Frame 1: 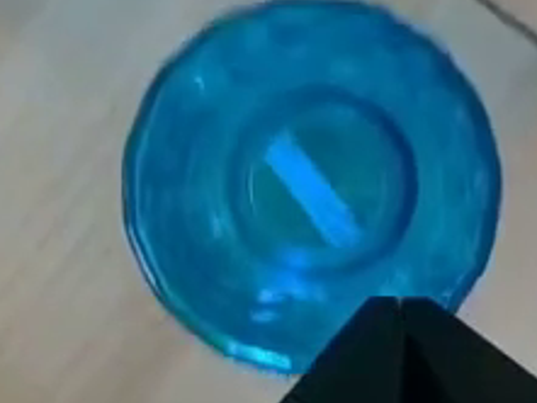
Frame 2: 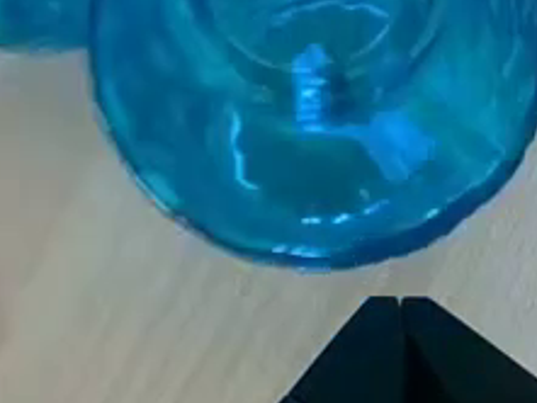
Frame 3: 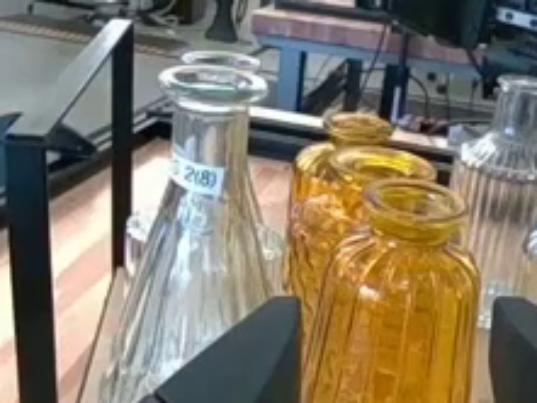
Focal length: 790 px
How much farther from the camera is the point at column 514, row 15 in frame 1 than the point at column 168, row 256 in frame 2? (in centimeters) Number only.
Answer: 6.7
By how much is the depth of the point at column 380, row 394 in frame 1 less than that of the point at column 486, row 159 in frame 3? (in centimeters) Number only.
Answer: 31.5
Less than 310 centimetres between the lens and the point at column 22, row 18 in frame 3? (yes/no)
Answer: No
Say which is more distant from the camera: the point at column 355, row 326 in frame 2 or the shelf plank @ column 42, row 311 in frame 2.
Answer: shelf plank @ column 42, row 311 in frame 2
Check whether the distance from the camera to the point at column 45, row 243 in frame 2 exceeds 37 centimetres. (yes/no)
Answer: No
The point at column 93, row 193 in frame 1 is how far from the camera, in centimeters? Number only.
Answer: 21.3
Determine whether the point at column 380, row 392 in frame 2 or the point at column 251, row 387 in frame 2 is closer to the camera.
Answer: point at column 380, row 392 in frame 2
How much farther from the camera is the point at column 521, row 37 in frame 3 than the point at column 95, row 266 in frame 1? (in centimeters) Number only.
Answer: 33.3
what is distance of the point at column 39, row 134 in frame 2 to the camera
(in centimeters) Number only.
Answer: 19.4
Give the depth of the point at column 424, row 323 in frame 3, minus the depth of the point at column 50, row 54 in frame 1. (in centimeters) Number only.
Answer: 5.0
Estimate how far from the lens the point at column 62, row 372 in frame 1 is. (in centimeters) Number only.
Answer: 21.3
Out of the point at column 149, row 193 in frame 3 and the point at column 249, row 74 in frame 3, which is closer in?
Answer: point at column 249, row 74 in frame 3
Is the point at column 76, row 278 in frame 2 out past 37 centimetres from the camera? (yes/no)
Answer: No
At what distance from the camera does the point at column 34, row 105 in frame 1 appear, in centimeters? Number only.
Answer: 21.3
